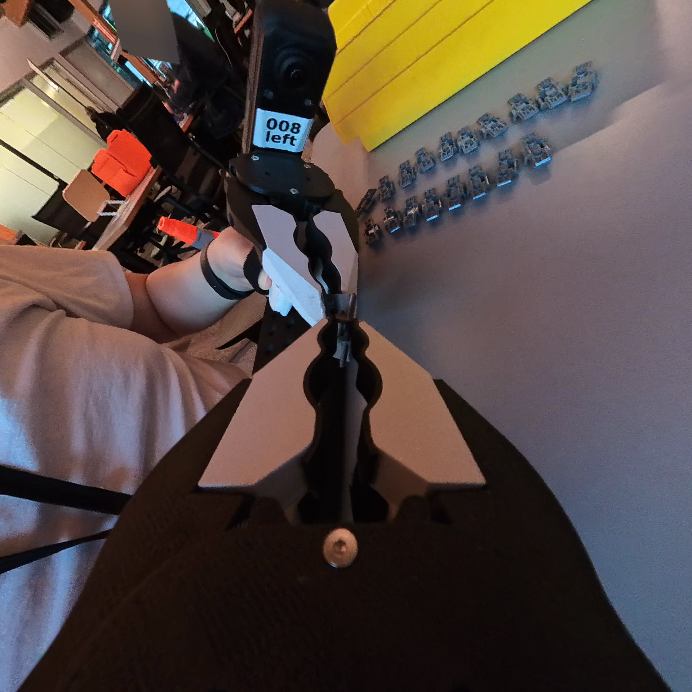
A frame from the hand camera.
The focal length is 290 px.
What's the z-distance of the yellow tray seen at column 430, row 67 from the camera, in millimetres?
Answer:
291 mm
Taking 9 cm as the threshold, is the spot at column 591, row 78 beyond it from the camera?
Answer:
yes
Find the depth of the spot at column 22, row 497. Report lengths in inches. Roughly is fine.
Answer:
8 in
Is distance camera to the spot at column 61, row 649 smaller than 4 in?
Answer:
yes
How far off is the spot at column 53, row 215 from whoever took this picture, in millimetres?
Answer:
2331 mm
